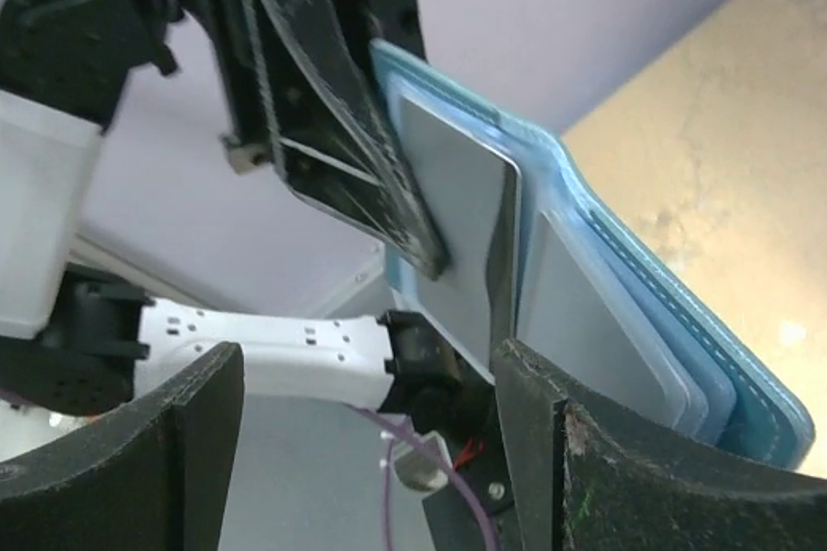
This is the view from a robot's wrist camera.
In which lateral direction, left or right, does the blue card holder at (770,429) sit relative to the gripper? Right.
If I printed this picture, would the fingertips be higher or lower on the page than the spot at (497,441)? Higher.
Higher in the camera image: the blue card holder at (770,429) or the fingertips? The fingertips.
